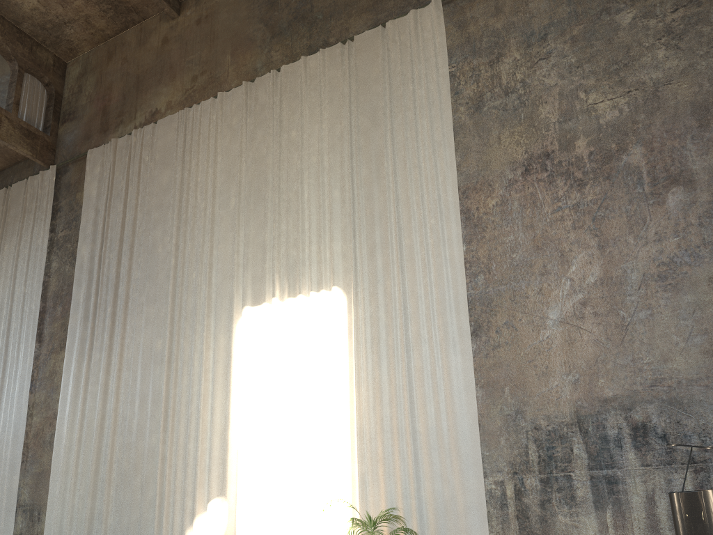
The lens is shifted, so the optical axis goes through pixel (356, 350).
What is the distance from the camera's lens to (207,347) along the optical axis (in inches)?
383

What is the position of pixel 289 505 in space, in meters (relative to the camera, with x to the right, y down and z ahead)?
(-0.91, 2.10, 8.30)

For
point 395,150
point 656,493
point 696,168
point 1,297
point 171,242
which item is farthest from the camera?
point 1,297

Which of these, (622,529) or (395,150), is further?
(395,150)

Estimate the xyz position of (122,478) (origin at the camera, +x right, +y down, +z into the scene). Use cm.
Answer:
(-380, 207, 992)

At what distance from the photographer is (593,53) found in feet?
26.1

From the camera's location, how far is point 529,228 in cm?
780

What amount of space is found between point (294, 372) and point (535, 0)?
623 cm

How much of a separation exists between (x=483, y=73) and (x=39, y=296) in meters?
9.30

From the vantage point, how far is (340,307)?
8703 millimetres

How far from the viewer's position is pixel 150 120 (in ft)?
39.6

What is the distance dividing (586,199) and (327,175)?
3866mm

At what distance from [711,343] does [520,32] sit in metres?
5.04

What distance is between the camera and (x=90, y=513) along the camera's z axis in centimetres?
1003

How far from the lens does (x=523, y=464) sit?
714 cm

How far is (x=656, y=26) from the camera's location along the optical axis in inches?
301

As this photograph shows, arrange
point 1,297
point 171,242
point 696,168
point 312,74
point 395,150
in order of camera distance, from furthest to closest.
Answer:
1. point 1,297
2. point 171,242
3. point 312,74
4. point 395,150
5. point 696,168

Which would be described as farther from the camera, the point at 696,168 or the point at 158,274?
the point at 158,274

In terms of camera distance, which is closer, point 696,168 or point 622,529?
point 622,529

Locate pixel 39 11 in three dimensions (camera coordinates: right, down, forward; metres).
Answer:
(-6.57, -7.02, 12.68)

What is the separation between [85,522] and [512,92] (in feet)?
30.3

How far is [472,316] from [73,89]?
36.5 feet

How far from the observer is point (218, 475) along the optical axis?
355 inches
